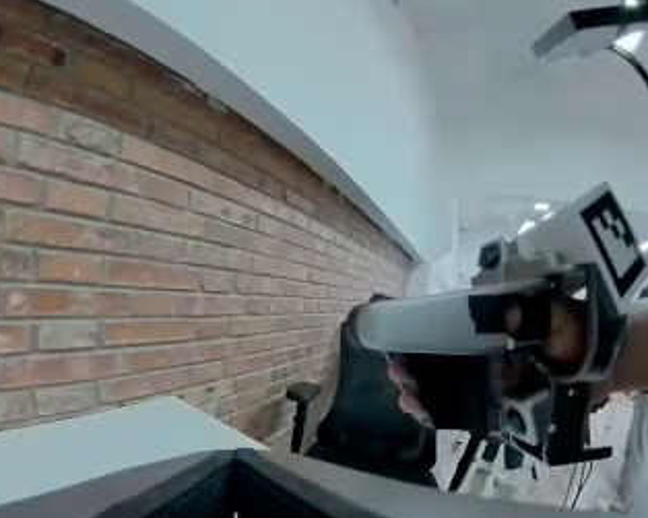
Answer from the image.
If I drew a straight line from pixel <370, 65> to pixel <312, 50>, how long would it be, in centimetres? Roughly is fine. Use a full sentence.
The Euclidean distance from pixel <370, 65> to pixel <312, 50> measures 55 cm.
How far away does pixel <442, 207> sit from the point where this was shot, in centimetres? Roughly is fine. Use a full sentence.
Along the camera's viewing axis, pixel <442, 207> is 324 cm out.
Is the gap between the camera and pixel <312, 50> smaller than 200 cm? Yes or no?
Yes.
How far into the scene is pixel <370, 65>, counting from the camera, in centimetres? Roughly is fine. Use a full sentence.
The camera sees pixel <370, 65> at a depth of 125 cm.
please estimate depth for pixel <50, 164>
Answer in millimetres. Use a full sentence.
From where the picture was taken, pixel <50, 164> is about 353 mm away.
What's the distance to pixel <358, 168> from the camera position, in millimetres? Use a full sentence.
The depth of pixel <358, 168> is 1125 mm.
